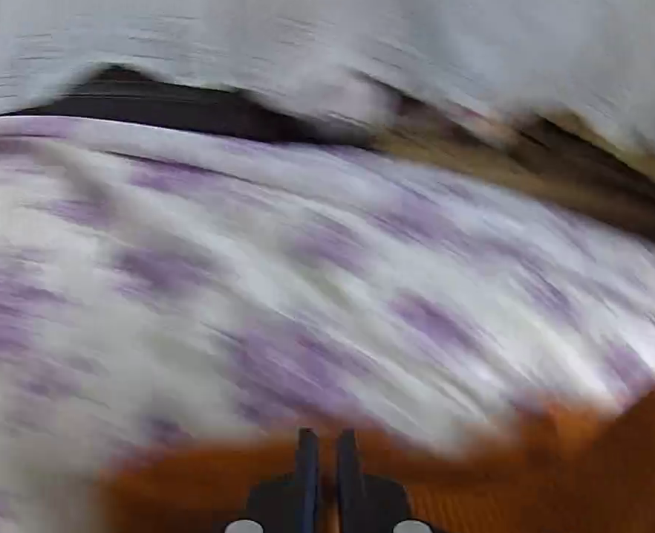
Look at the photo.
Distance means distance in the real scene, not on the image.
The point at (480, 137) and the point at (300, 335) sit about 0.342 m from each other.
The point at (300, 335) lies at roughly 0.230 m from the camera.
The distance from the point at (284, 234) to the point at (126, 483) is 0.163 m.
The point at (284, 234) lies at roughly 0.268 m from the camera.
The distance separating the point at (180, 120) and the point at (527, 321) is roughly 0.326 m.
The point at (180, 120) lies at roughly 0.383 m from the camera.
Of the point at (626, 83) and the point at (126, 483), the one farther from the camera is the point at (626, 83).
As for the point at (480, 137) and the point at (527, 321), the farther away is the point at (480, 137).
